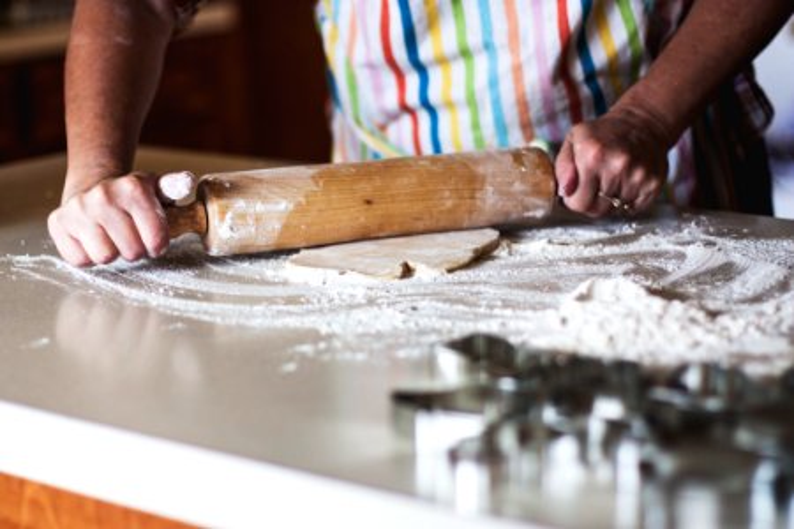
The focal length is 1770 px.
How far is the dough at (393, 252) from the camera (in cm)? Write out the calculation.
Endpoints: (287, 262), (500, 238)
Real size ≈ 14.7 cm
Size in the image = √((500 - 287)² + (262 - 238)²) = 214 px
Distance from the camera = focal length · real size / size in the image = 1770 · 14.7 / 214 = 121.6 cm
